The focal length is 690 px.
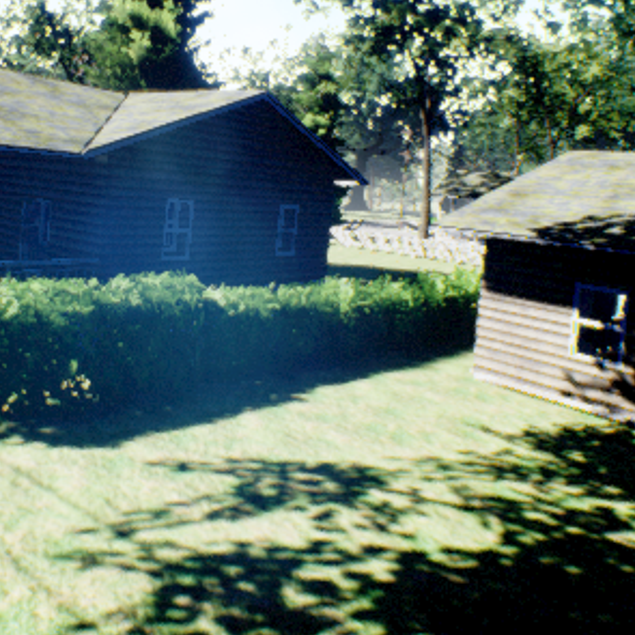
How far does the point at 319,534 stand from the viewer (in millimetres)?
9203

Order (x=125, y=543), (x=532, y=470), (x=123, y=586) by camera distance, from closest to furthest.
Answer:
(x=123, y=586), (x=125, y=543), (x=532, y=470)

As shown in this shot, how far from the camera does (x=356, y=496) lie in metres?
10.5

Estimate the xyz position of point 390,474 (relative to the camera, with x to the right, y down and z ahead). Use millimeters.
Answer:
(960, 2246, 11438)

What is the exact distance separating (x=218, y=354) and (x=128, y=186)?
4756 millimetres

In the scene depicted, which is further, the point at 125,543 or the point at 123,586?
the point at 125,543

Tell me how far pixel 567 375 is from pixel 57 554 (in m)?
12.1

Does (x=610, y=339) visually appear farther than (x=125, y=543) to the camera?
Yes

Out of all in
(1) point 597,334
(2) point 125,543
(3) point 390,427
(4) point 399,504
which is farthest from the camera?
(1) point 597,334

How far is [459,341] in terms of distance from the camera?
2242 centimetres

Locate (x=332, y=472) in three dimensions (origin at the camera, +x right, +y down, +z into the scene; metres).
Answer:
(0.11, 2.21, 11.13)

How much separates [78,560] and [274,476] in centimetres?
356

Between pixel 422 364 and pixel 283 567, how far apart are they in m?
10.9

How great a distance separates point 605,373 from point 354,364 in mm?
5190

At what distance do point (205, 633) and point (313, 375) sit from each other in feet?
31.2

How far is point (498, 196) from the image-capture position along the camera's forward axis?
18046 millimetres

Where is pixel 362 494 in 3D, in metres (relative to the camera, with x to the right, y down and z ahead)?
(0.50, 2.36, 10.58)

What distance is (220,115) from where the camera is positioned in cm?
1797

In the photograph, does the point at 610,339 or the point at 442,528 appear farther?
the point at 610,339

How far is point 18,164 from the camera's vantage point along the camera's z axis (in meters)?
16.8

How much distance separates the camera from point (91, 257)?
15509 mm

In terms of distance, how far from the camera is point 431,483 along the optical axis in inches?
448

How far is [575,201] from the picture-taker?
1703cm
